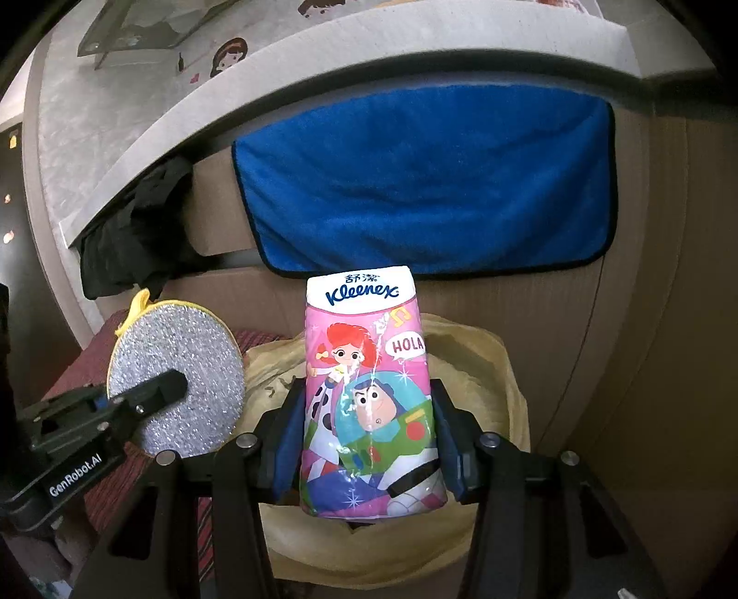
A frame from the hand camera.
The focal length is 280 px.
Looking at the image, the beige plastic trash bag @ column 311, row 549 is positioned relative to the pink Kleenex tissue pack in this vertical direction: down.
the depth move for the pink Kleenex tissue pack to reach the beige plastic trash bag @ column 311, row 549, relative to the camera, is farther
